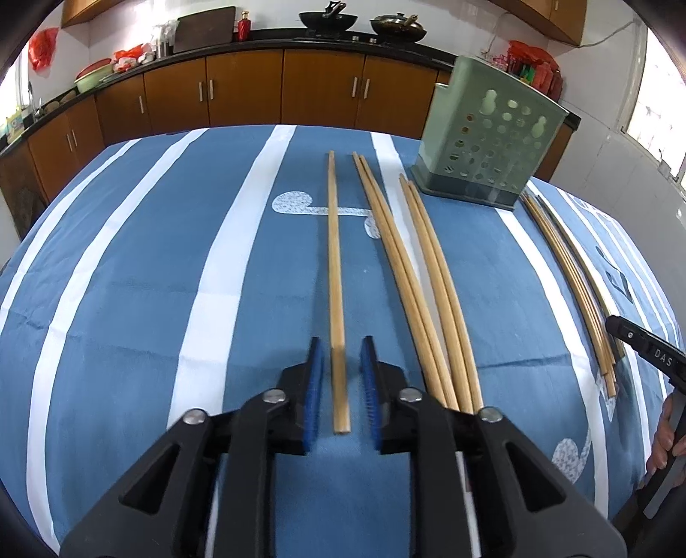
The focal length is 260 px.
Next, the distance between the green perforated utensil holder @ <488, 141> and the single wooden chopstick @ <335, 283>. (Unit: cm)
Roughly 19.2 centimeters
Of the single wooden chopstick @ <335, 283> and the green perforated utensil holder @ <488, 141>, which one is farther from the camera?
The green perforated utensil holder
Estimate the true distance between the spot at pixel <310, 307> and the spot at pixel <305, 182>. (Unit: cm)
Roughly 13.0 centimeters
